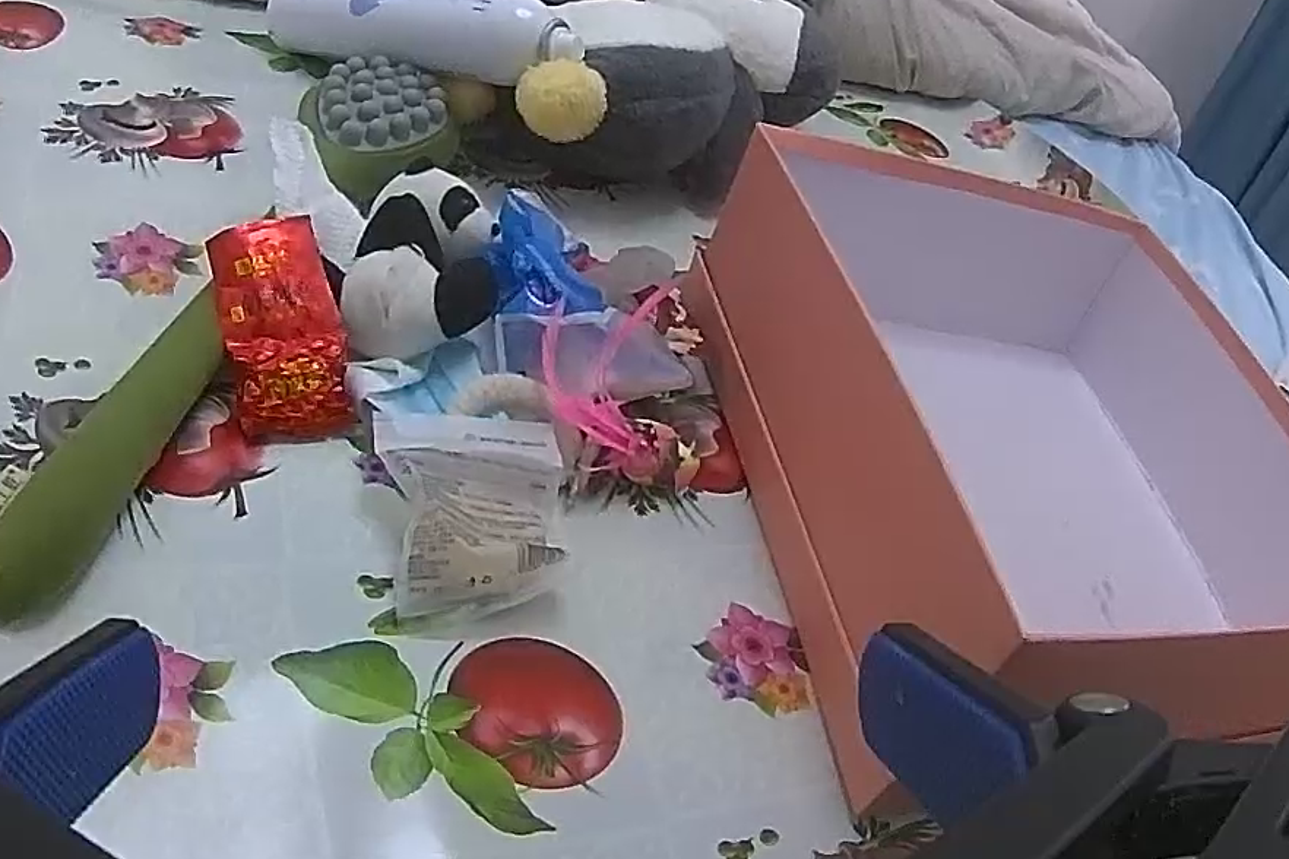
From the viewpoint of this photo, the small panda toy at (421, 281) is 51.2 cm away.
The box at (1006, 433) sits 62.4 cm from the camera.
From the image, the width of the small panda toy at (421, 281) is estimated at 6.6 cm.
